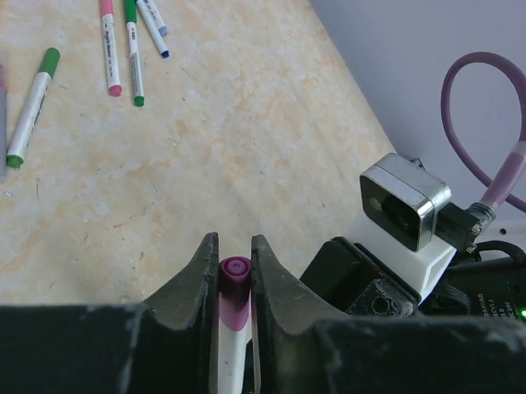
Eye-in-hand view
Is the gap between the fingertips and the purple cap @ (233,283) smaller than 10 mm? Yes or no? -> no
